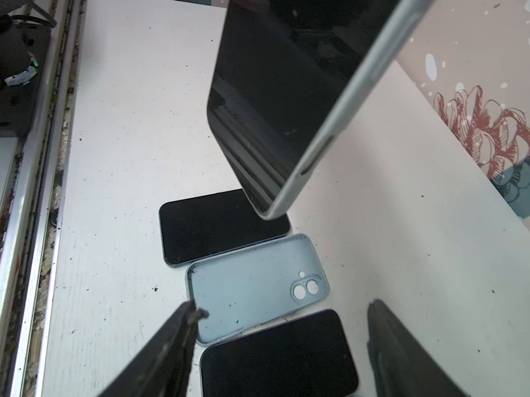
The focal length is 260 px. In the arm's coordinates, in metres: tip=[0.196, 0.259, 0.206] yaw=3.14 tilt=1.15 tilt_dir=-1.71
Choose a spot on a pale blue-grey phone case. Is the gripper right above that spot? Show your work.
Pale blue-grey phone case: at (252, 285)
Where the gripper would land: (219, 354)
Offset right in the picture ≈ 0.028 m
Offset up in the picture ≈ 0.060 m
Picture right, in the arm's axes = (cos(yaw), sin(yaw)) = (cos(3.14), sin(3.14)) = (-1.000, 0.002)
Picture up, in the arm's axes = (-sin(yaw), cos(yaw)) = (-0.002, -1.000)
Move = offset right × picture right + offset up × picture up = 0.028 × (-1.000, 0.002) + 0.060 × (-0.002, -1.000) = (-0.028, -0.060) m
New position = tip + move = (0.196, 0.259) + (-0.028, -0.060) = (0.168, 0.199) m
Length of the move = √((-0.028)² + (-0.060)²) = 0.066 m
Lined up (within 0.02 m)? 0.066 ≥ 0.02, so no
